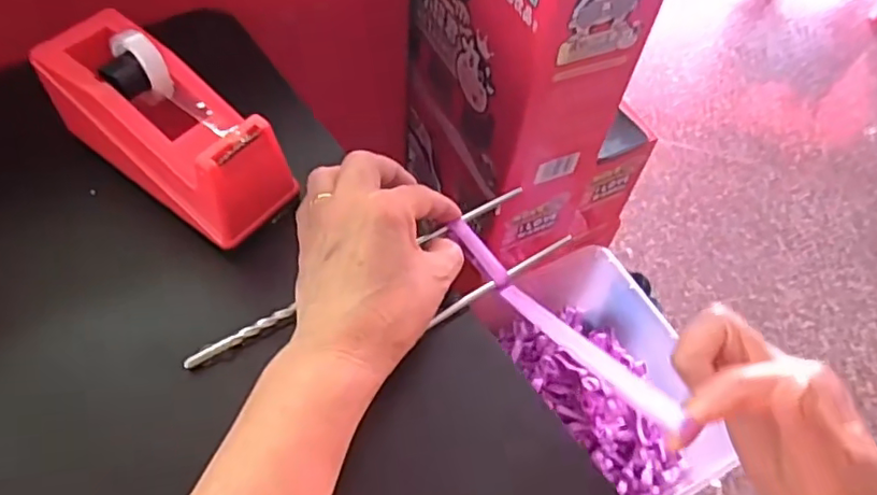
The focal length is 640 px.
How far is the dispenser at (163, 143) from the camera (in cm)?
37.2
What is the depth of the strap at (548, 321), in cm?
34.0
